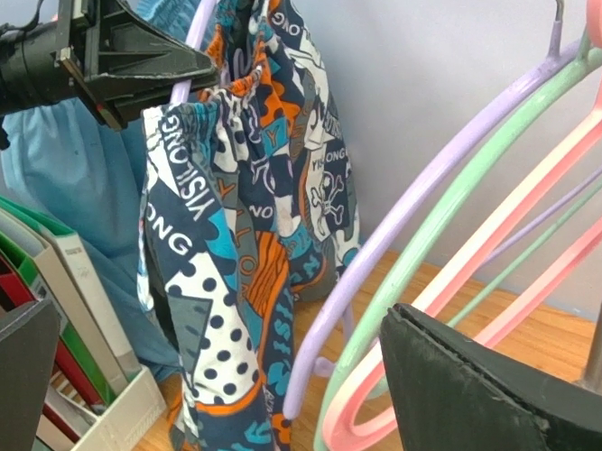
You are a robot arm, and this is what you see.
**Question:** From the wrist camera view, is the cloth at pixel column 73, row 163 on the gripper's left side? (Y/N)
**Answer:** Y

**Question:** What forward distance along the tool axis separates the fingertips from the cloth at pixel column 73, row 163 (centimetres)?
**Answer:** around 34 centimetres

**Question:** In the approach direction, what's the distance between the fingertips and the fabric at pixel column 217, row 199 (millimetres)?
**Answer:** around 193 millimetres

